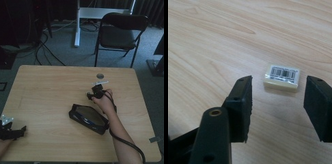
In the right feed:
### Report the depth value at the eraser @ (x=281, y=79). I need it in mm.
Depth: 138 millimetres.

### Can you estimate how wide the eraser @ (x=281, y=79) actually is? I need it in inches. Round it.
The eraser @ (x=281, y=79): about 1 inch.

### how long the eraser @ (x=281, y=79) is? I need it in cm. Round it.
Best guess, 3 centimetres.

